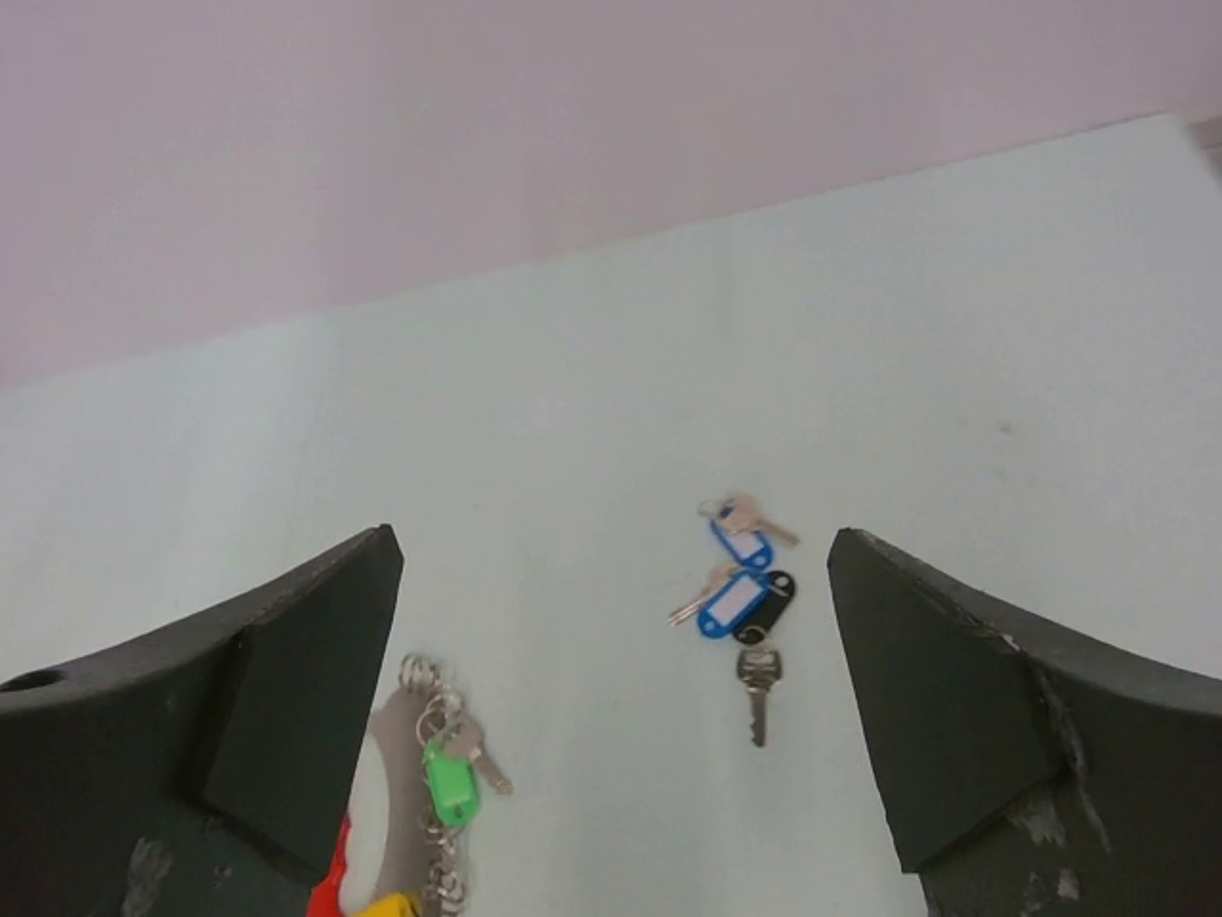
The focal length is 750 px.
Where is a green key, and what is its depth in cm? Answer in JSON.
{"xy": [451, 774], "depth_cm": 42.4}
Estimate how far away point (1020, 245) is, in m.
0.499
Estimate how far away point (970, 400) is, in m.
0.452
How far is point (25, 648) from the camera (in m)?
0.582
